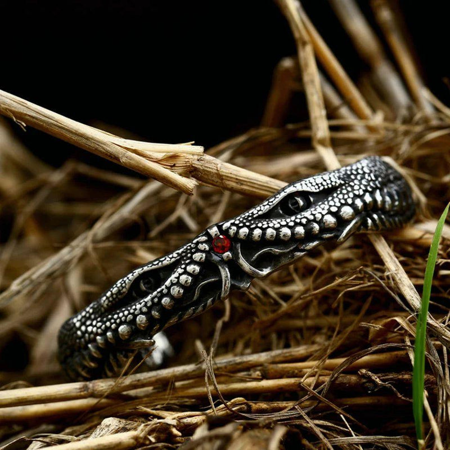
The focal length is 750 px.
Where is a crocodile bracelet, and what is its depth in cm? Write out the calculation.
Position in the image: (230, 260)
Edges: (58, 353), (399, 173)
Span in pixels = √((399 − 58)² + (353 − 173)²) = 386 px
Real span ≈ 6.4 cm
Depth = focal length × real span ÷ span in pixels = 750 × 6.4 ÷ 386 = 12.4 cm
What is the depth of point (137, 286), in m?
0.127
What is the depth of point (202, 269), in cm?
12.3
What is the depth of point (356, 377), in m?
0.121
